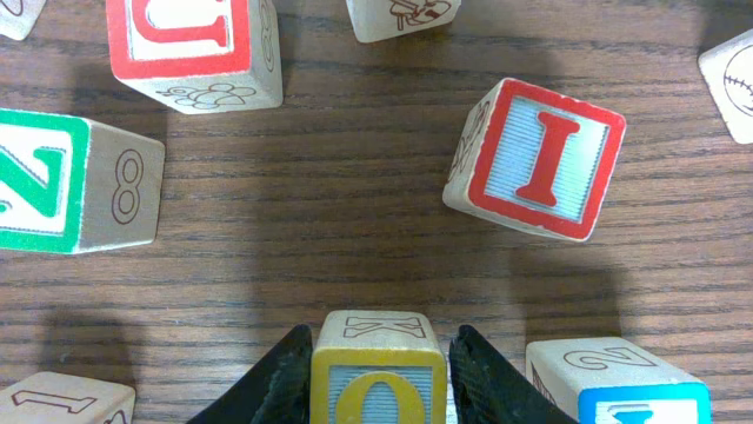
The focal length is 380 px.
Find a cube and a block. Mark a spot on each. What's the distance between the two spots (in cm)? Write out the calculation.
Cube: pixel (378, 359), depth ≈ 7.8 cm
Block: pixel (79, 166), depth ≈ 8.2 cm
Difference in the image plane ≈ 7.6 cm
Depth difference = 8.2 − 7.8 = 0.4 cm
Distance = √(difference in the image plane² + depth difference²) = √(7.6² + 0.4²) = 7.6 cm
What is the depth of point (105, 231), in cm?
8.9
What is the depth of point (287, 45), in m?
0.112
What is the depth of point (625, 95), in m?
0.114
